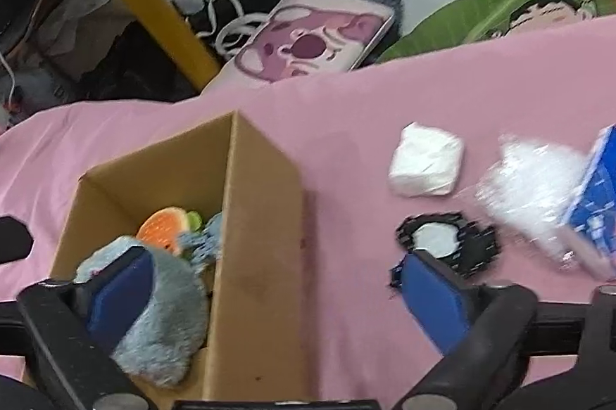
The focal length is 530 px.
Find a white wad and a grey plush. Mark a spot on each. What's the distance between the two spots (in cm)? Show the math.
White wad: at (427, 159), depth ≈ 32.7 cm
Grey plush: at (163, 335), depth ≈ 30.8 cm
Gap in the image plane ≈ 20.1 cm
Depth gap = 32.7 − 30.8 = 1.9 cm
Straight-line distance = √(gap in the image plane² + depth gap²) = √(20.1² + 1.9²) = 20.2 cm
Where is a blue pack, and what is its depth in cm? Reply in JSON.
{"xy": [614, 208], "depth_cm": 23.4}
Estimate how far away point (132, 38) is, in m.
1.348
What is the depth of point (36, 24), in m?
1.188
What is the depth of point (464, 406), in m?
0.056
